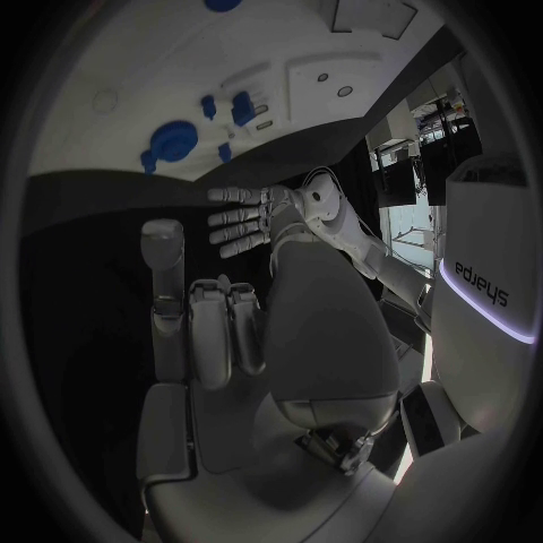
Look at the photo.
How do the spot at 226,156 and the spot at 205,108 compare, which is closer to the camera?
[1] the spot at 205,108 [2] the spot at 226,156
[1]
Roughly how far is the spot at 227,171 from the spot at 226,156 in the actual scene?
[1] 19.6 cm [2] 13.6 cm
[2]
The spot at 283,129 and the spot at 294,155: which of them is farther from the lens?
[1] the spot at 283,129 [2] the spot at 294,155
[2]
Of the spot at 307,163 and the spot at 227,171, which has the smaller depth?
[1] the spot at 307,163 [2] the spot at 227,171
[2]
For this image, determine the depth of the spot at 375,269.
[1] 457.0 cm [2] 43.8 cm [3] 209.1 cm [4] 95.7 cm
[2]
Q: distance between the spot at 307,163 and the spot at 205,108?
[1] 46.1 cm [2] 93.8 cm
[1]
